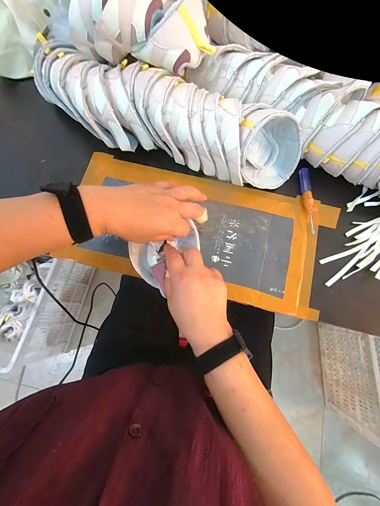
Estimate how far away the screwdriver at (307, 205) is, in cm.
35.7
